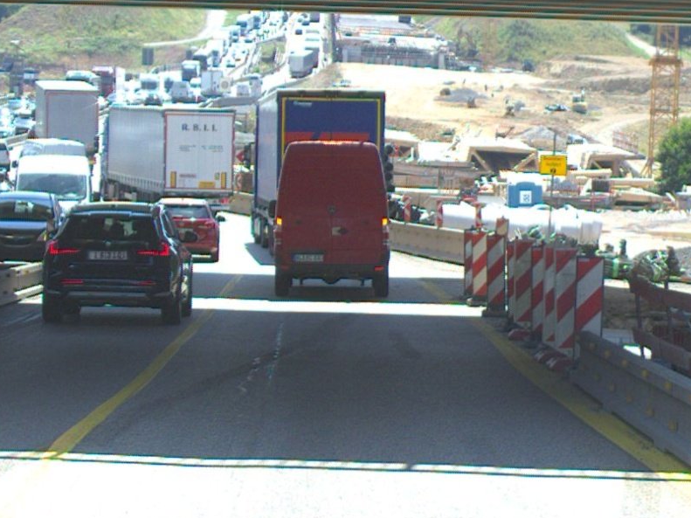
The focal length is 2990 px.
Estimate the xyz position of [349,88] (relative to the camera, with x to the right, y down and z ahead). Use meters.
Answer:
(0.10, -3.98, 70.43)

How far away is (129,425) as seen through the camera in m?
22.3

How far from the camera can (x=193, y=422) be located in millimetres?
22503

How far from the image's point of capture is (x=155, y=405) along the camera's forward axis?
79.8ft

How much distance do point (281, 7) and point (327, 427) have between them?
43082 mm

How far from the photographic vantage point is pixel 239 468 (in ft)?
60.9

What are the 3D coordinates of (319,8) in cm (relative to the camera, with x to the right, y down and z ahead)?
(-56, -538, 6461)

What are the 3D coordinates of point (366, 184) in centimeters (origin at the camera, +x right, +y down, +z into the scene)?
(34, -122, 4964)

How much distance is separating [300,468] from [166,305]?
20766 millimetres

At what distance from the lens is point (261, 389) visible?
26.9 metres

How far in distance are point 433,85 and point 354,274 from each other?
21045mm

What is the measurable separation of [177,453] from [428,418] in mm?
4101

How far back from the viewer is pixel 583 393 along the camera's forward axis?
2669 cm

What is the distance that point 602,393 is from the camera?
87.7 ft

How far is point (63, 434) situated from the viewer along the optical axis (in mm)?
21270

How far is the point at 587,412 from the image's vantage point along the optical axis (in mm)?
24317
